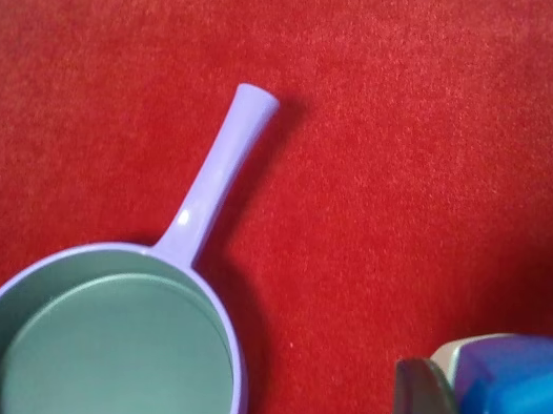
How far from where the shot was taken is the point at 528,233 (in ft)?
1.104

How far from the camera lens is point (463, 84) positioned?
0.380m

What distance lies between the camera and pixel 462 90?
1.241 ft

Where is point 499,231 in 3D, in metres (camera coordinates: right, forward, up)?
(0.119, 0.339, -0.013)

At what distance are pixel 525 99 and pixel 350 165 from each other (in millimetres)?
109

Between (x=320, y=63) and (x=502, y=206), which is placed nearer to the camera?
(x=502, y=206)

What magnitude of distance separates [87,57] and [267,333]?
8.90 inches

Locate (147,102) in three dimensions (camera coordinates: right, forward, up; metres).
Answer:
(-0.081, 0.405, 0.066)

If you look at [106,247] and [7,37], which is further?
[7,37]

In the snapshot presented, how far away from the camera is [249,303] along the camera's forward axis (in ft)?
1.116

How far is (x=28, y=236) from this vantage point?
37.6cm

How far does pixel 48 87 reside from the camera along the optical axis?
421mm

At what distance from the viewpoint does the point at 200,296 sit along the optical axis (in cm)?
33.2

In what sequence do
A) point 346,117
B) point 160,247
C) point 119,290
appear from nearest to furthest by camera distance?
point 160,247, point 119,290, point 346,117

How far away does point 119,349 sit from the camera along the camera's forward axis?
1.099ft

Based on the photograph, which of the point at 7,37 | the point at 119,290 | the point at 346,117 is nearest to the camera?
the point at 119,290

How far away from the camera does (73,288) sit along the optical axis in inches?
13.80

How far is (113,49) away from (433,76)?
0.210m

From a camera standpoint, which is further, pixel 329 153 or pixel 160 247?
pixel 329 153

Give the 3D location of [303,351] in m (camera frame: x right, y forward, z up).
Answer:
(0.014, 0.325, -0.073)

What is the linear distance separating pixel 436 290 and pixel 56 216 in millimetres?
221

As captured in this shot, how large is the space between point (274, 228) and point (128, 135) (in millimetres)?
114

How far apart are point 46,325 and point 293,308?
132mm
